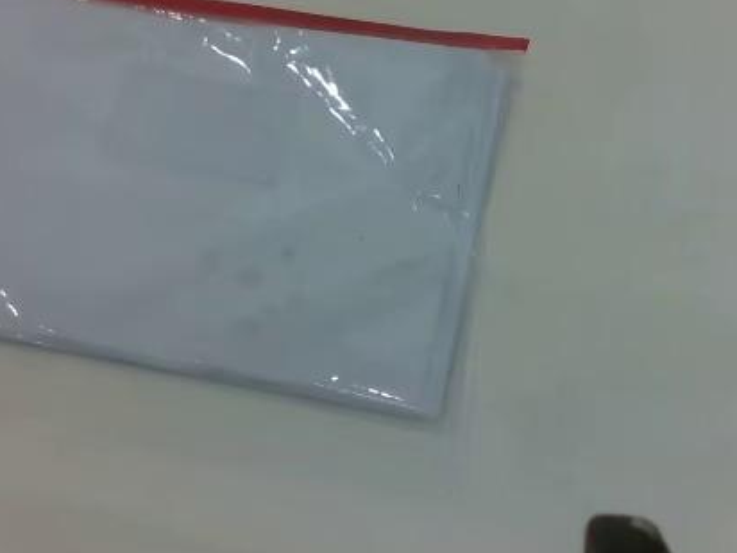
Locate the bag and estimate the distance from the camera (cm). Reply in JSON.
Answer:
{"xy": [194, 195], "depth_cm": 56.0}

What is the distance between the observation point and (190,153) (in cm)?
57.4

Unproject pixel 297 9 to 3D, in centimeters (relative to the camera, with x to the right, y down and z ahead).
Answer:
(-4.0, -15.3, 63.0)

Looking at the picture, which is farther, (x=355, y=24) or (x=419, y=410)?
(x=355, y=24)

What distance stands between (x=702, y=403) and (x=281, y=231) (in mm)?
222

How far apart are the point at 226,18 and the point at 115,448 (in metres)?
0.26

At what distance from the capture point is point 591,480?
19.21 inches

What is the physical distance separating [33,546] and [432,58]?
0.33 m

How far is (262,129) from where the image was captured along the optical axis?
1.914 feet

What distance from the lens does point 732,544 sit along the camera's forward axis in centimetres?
47.5

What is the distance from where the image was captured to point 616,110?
0.60 metres

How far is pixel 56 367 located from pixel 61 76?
0.17 m

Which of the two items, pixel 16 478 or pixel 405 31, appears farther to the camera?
pixel 405 31

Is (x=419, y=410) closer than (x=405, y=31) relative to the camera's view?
Yes

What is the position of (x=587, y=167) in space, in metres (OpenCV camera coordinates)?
(0.117, -0.059, 0.580)

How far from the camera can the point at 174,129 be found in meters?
0.58

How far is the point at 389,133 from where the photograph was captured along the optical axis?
0.59 m

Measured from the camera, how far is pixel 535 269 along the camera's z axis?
21.46 inches
